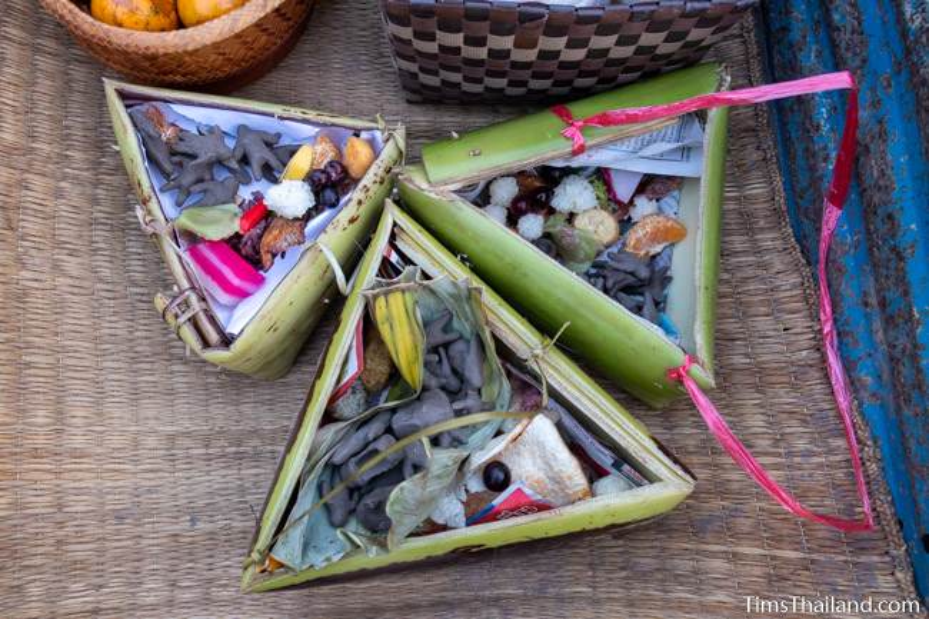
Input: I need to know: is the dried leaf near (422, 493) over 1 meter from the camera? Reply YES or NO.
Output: NO
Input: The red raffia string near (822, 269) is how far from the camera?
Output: Approx. 81.6 centimeters
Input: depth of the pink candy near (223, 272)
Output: Approx. 80.9 centimeters
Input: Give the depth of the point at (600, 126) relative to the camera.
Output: Approx. 81.8 centimeters
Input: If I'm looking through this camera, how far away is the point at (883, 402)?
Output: Approx. 84.7 centimeters
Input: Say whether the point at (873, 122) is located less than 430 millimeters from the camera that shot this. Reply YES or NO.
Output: NO
